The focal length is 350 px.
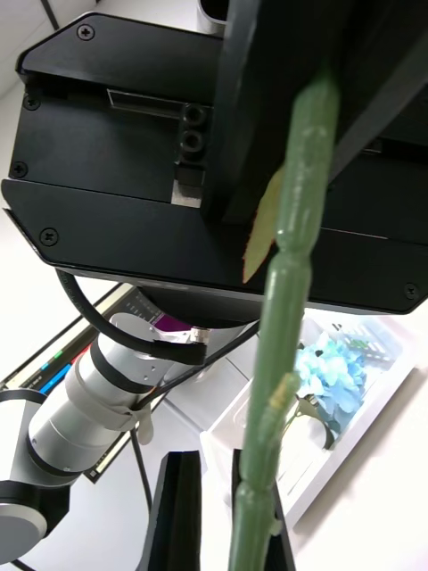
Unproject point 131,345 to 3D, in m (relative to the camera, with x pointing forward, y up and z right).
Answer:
(0.162, -0.027, -0.036)

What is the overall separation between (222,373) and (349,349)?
1.602 meters

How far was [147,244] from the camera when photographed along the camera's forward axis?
0.082m

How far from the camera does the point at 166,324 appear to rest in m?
2.063

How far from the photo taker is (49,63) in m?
0.082

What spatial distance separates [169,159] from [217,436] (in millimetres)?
721

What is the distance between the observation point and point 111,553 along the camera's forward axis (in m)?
2.152

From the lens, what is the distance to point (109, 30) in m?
0.085

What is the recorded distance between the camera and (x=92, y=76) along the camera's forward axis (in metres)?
0.083

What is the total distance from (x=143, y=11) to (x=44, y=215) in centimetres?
285.9

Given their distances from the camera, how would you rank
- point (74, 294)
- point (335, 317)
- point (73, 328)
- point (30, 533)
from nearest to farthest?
point (74, 294) < point (30, 533) < point (335, 317) < point (73, 328)

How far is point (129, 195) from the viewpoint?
0.084 metres

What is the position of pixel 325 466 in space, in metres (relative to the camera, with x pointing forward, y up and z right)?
(0.482, -0.249, 0.161)

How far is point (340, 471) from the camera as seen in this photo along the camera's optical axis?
1.662ft

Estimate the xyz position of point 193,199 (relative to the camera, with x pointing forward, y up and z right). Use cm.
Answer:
(8.6, 2.1, -0.4)

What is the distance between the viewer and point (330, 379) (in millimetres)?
531

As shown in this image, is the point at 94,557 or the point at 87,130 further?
the point at 94,557

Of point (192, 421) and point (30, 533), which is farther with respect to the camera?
point (192, 421)

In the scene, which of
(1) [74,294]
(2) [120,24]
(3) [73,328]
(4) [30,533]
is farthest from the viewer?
(3) [73,328]

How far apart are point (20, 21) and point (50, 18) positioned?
8.18 inches

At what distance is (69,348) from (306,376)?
1621 millimetres

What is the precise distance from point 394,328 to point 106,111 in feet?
1.806
